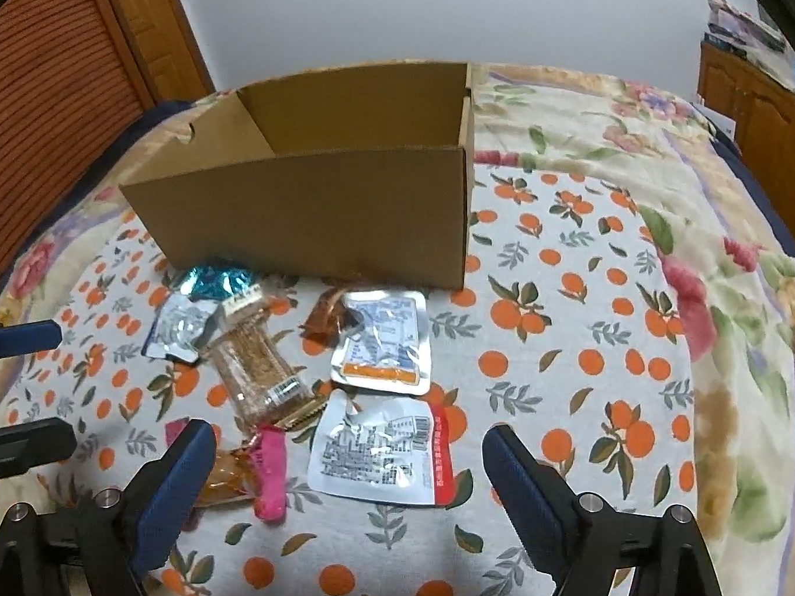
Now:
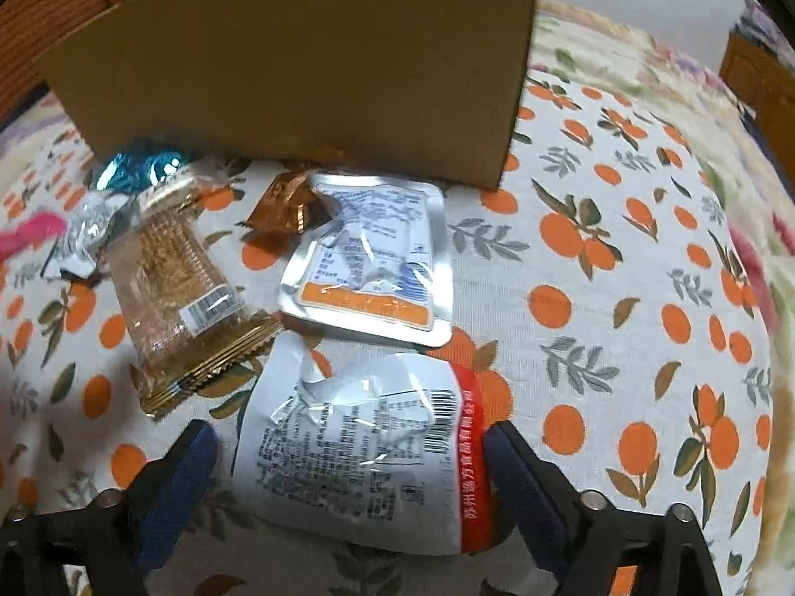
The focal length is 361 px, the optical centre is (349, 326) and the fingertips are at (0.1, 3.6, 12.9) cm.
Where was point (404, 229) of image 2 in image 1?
[400, 326]
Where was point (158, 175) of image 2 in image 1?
[232, 286]
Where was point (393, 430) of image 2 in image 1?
[394, 437]
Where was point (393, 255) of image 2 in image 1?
[394, 343]
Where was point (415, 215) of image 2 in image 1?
[408, 316]
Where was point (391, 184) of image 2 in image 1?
[392, 296]
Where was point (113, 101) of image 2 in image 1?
[193, 230]
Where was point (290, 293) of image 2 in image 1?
[336, 370]
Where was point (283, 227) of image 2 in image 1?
[328, 329]
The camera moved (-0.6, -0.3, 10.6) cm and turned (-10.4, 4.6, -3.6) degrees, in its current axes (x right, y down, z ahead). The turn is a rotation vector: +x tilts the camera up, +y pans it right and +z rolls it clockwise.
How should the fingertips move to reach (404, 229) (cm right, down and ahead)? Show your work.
In image 1: (400, 326)
Lens distortion: too large to triangulate
Depth ≈ 14.8 cm
Right of the camera ≈ 2.4 cm
Down from the camera ≈ -4.1 cm
From the fingertips = (right, down, depth) − fingertips = (2.4, -4.1, 14.8) − (0.1, 3.6, 12.9) = (2.3, -7.7, 1.9) cm
Would closing now pinch that exact spot? no
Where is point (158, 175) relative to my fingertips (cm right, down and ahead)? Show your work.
In image 1: (232, 286)
Lens distortion: too large to triangulate
Depth ≈ 19.2 cm
Right of the camera ≈ -12.2 cm
Down from the camera ≈ -9.7 cm
From the fingertips = (right, down, depth) − fingertips = (-12.2, -9.7, 19.2) − (0.1, 3.6, 12.9) = (-12.3, -13.3, 6.3) cm
Would closing now pinch that exact spot? no
